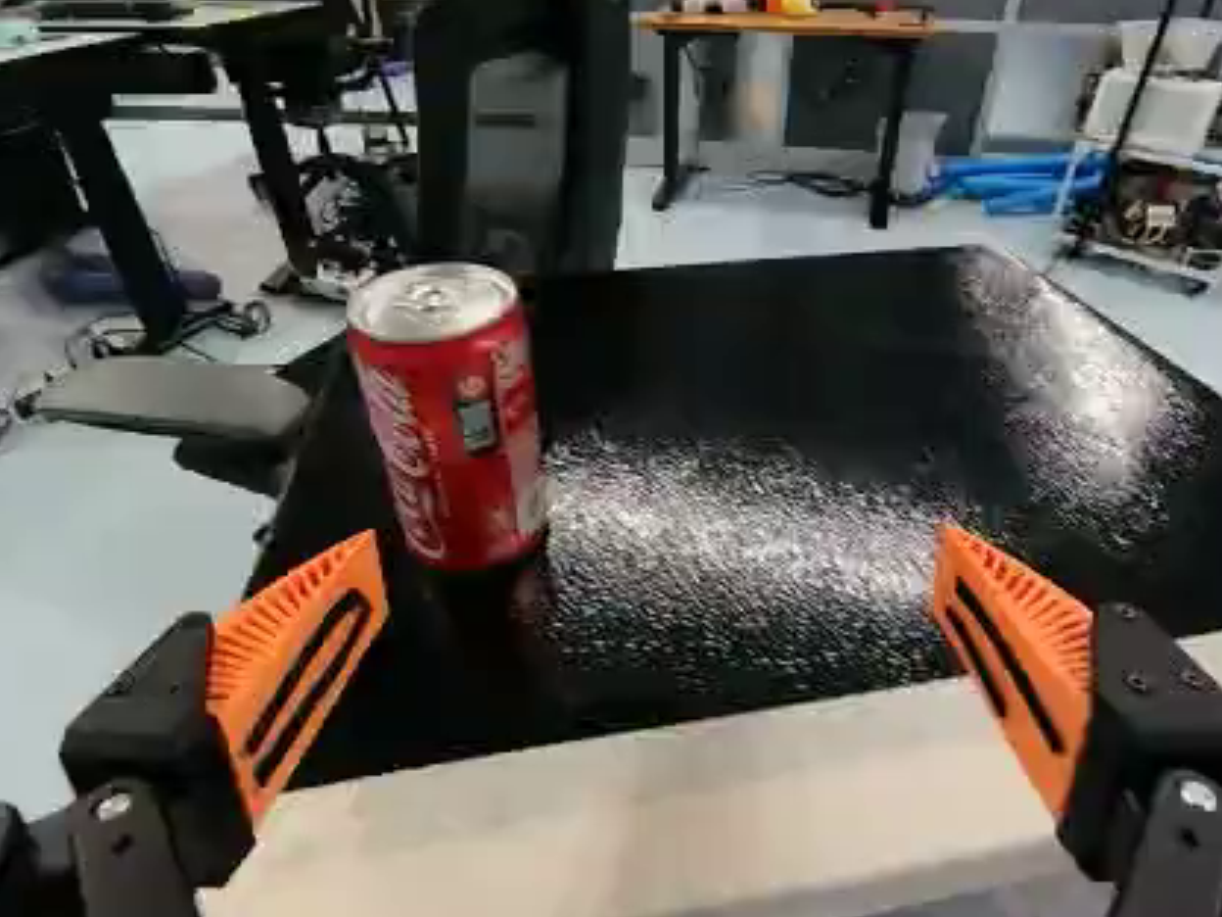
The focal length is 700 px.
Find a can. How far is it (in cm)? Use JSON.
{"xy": [447, 418], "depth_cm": 23.1}
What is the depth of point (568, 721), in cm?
22.5
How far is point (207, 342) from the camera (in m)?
2.051
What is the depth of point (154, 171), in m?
3.435
